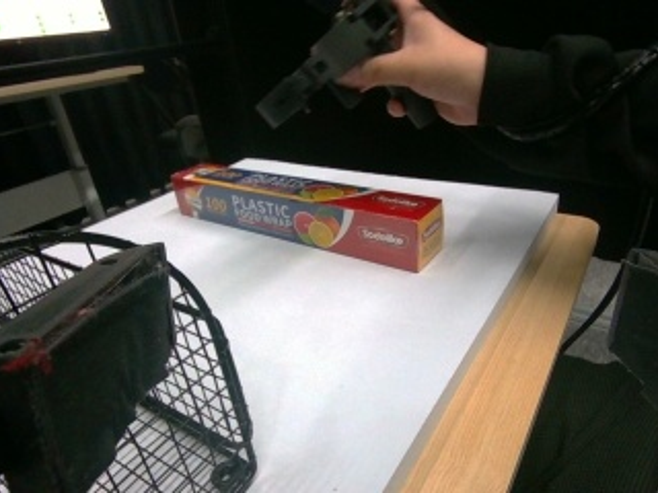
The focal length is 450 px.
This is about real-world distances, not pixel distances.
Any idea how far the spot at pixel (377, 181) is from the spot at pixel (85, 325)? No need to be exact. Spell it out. fifty-seven centimetres
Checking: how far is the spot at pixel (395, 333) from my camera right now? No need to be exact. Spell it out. thirty-three centimetres
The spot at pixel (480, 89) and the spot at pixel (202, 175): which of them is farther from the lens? the spot at pixel (202, 175)
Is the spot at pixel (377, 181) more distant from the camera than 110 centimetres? nope
